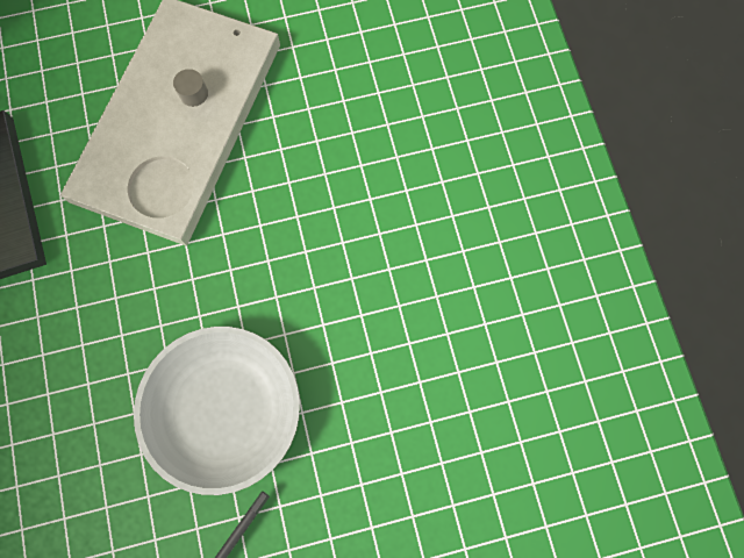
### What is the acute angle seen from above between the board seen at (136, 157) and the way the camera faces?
around 20 deg

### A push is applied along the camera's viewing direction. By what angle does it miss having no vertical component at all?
around 76 deg

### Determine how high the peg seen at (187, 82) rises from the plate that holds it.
around 12 mm

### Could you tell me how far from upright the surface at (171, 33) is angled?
around 90 deg

